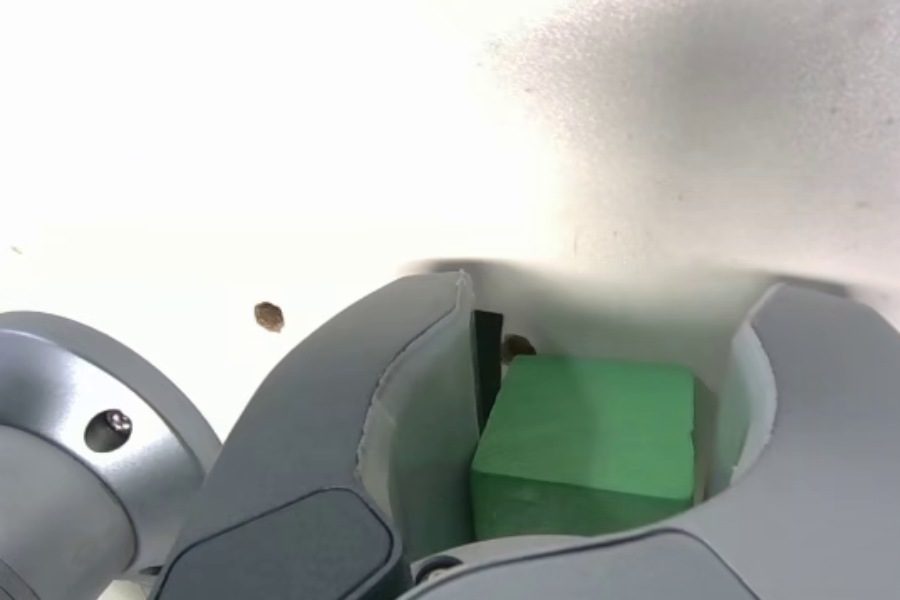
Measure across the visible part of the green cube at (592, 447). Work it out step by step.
True size ≈ 3.8 cm
Opposite edges: (478, 447), (693, 447)
Apparent size = 693 - 478 = 215 px
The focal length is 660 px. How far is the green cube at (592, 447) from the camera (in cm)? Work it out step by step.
Depth = focal length · true size / apparent size = 660 · 3.8 / 215 = 11.7 cm
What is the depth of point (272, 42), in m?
0.13
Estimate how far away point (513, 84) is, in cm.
12.1
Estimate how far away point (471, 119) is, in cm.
12.7
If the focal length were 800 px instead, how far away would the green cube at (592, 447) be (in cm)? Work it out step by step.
Depth = focal length · true size / apparent size = 800 · 3.8 / 215 = 14.1 cm
